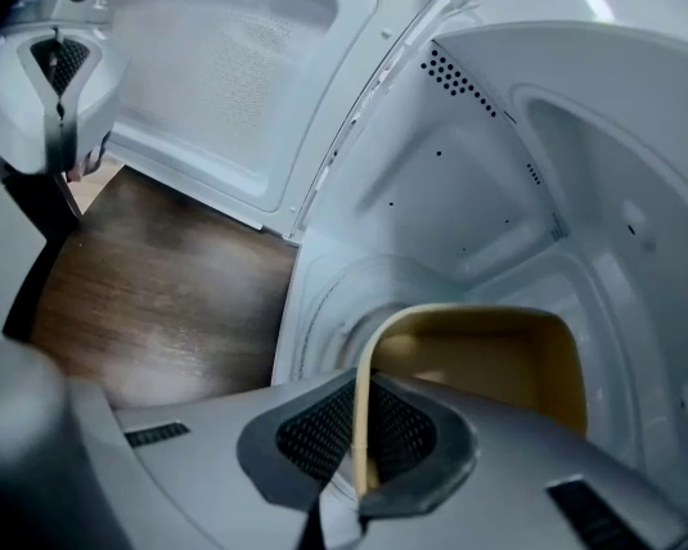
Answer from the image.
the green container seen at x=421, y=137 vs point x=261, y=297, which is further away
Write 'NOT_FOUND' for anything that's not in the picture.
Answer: NOT_FOUND
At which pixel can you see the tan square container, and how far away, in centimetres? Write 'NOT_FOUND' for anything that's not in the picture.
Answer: x=498, y=364, 11.6 centimeters
